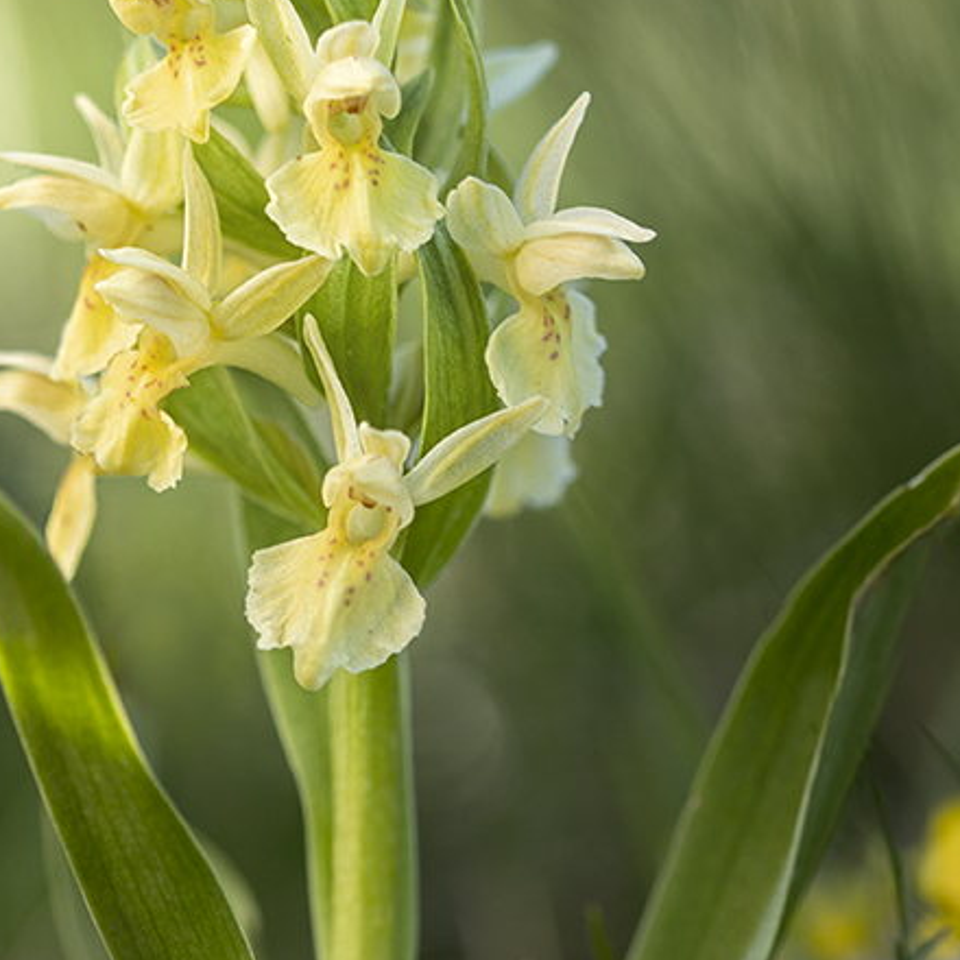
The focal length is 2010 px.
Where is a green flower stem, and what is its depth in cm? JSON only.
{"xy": [372, 926], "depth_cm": 12.9}
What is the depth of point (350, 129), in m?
0.12
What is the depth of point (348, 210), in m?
0.12
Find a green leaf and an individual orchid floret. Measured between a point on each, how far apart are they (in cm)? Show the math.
Green leaf: at (145, 878), depth ≈ 11.8 cm
Individual orchid floret: at (361, 535), depth ≈ 11.9 cm
Difference in the image plane ≈ 2.4 cm
Depth difference = 11.9 - 11.8 = 0.1 cm
Total distance = √(difference in the image plane² + depth difference²) = √(2.4² + 0.1²) = 2.4 cm
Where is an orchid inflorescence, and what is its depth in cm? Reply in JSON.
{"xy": [302, 225], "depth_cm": 11.9}
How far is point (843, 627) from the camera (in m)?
0.13
